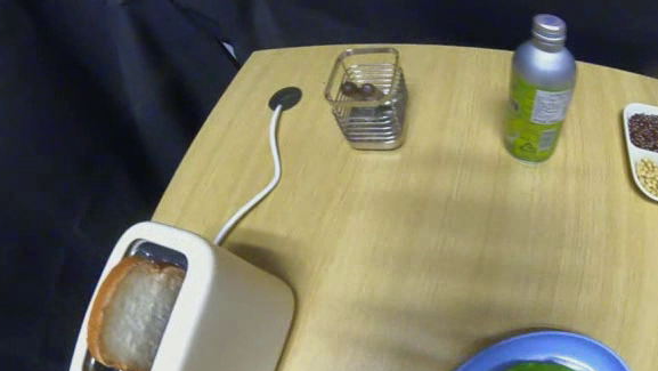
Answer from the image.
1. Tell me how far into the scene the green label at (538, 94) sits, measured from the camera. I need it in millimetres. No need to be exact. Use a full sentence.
The green label at (538, 94) lies at roughly 286 mm from the camera.
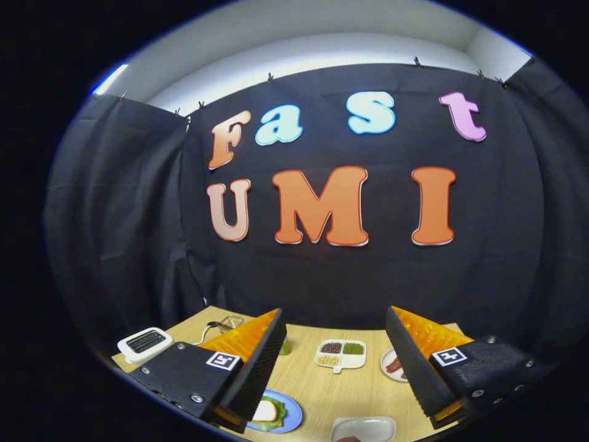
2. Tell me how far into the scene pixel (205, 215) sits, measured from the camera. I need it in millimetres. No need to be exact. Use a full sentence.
Pixel (205, 215) lies at roughly 1027 mm from the camera.
